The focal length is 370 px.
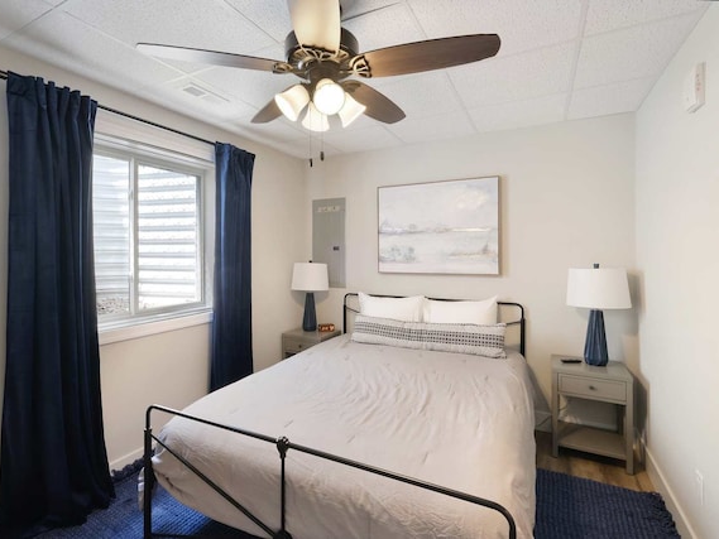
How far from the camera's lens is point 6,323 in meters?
1.79

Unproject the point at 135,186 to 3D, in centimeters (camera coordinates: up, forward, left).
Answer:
(59, 257, 158)

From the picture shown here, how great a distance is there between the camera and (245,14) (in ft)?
5.33

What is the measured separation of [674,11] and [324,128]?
1.67 m

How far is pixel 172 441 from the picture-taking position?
1668 millimetres

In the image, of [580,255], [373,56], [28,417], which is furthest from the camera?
[580,255]

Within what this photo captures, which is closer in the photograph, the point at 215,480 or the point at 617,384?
the point at 215,480

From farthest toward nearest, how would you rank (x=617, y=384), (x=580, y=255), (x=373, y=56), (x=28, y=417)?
(x=580, y=255) → (x=617, y=384) → (x=28, y=417) → (x=373, y=56)

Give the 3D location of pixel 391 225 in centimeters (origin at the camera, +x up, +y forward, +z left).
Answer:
(43, 362, -30)

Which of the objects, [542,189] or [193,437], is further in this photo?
[542,189]

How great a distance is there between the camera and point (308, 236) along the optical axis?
4082mm

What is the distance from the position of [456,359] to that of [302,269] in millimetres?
1678

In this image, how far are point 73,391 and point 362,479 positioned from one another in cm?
170

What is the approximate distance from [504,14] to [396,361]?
2068 millimetres

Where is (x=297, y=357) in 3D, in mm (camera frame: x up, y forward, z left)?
(-658, 2755, 465)

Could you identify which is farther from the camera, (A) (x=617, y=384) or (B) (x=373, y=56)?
(A) (x=617, y=384)

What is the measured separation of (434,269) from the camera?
3.45m

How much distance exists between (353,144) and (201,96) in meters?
1.48

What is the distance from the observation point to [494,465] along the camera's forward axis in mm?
1398

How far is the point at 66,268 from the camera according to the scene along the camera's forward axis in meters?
1.97

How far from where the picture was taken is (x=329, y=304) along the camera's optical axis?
156 inches

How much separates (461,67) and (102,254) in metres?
2.50

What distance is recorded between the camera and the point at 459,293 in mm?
3393
